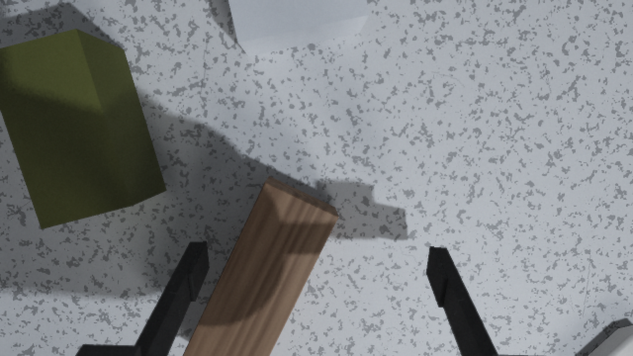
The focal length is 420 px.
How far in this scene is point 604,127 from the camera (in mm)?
179

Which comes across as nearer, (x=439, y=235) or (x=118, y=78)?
(x=118, y=78)

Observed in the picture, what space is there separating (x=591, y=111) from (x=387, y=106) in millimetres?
87

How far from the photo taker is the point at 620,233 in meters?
0.18

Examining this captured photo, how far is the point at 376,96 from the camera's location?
0.17 meters

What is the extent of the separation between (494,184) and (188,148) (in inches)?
5.13

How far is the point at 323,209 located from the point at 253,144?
0.137 ft

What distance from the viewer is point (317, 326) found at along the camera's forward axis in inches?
7.30

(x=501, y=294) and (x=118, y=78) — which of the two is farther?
(x=501, y=294)

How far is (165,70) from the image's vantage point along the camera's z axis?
171 mm

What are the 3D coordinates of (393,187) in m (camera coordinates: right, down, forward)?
(0.033, 0.004, 0.179)

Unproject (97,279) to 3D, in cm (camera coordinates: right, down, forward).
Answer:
(-9.4, 4.3, 18.0)

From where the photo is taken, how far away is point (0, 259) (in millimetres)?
178

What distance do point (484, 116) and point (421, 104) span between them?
0.088ft

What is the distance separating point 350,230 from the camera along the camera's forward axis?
18.1 centimetres

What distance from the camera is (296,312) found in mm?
184

